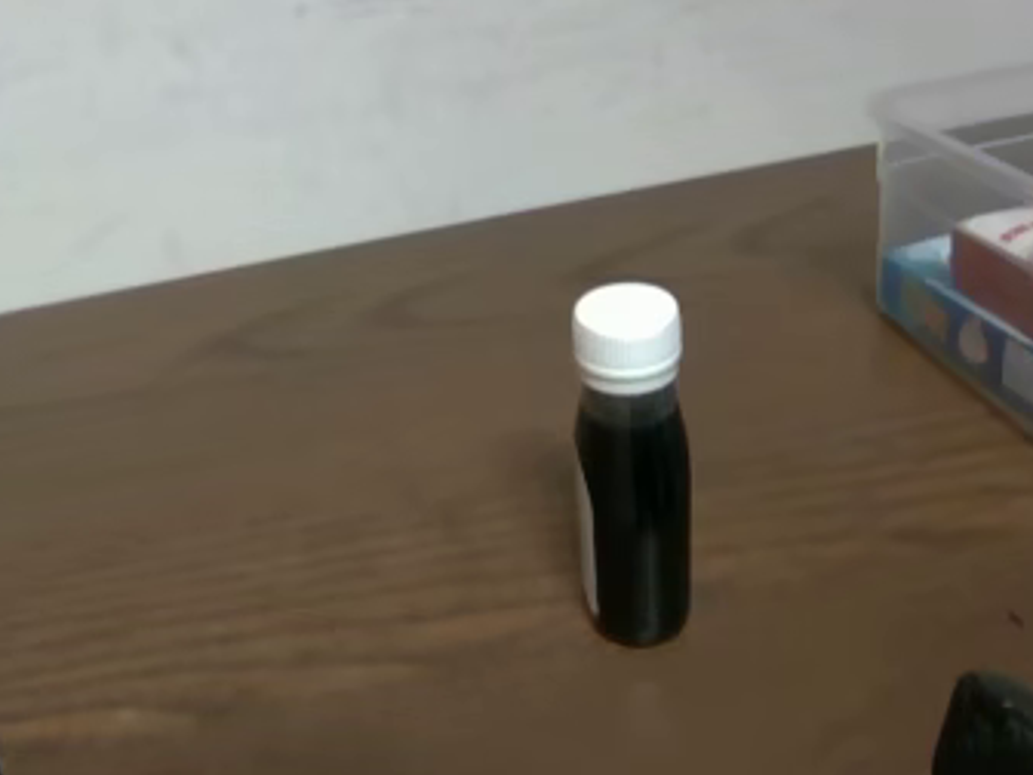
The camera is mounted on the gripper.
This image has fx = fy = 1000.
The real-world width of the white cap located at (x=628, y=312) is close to 3.0 cm.
